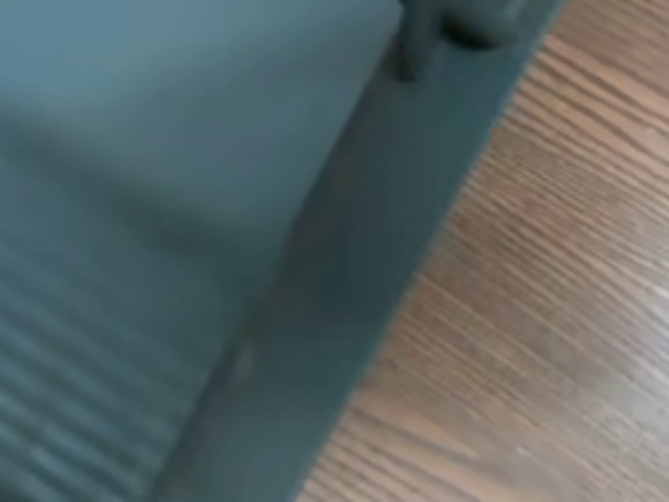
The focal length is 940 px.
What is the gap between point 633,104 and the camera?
0.367 meters

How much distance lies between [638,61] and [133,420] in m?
0.252

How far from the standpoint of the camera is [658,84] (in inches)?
14.35

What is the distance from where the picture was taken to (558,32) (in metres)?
0.374

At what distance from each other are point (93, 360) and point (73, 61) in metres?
0.125

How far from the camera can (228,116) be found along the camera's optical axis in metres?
0.379

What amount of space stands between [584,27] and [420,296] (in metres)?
0.130

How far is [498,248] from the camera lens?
38.2 centimetres

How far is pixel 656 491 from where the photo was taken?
366mm

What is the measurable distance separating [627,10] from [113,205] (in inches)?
8.88

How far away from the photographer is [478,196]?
1.255ft

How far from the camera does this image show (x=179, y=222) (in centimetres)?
38.5

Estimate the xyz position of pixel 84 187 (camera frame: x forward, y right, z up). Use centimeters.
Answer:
(39.5, -10.3, 2.7)

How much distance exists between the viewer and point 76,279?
0.396m

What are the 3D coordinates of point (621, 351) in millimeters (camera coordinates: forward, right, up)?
(369, 115, -40)

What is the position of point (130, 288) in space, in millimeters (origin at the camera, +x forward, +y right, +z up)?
(390, -82, -15)

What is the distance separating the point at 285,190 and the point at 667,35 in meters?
0.166

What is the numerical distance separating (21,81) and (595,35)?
0.242 meters
